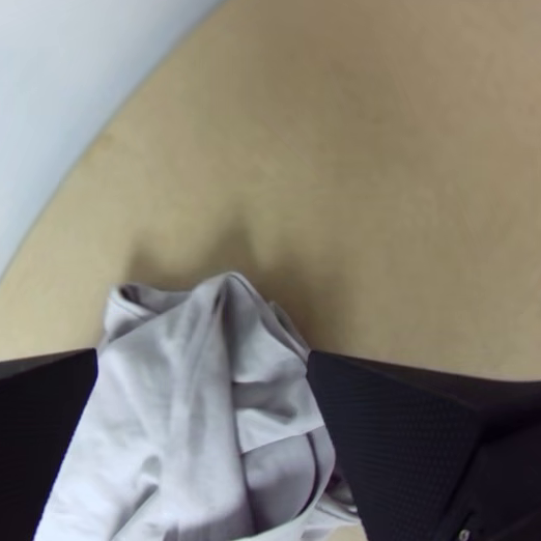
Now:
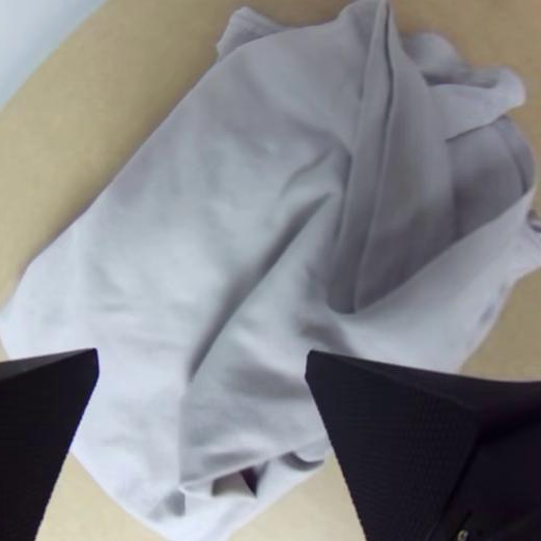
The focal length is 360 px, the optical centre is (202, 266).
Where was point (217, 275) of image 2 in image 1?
[116, 504]
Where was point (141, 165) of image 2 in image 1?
hidden
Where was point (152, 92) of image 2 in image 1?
[78, 337]
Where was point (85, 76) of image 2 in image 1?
[33, 305]
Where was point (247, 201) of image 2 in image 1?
[125, 469]
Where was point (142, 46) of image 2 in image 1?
[67, 284]
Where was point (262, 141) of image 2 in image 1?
[129, 433]
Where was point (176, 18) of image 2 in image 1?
[89, 254]
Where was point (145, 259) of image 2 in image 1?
[76, 488]
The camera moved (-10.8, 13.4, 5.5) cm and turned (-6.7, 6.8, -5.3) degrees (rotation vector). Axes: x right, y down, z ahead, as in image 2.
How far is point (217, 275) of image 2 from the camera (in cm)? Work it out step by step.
Same point in image 1: (116, 504)
Lens distortion: too large to triangulate
Depth by eye ≈ 16.5 cm
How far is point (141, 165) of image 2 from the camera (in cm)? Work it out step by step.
Same point in image 1: hidden, so can't triangulate
Depth by eye ≈ 17.2 cm
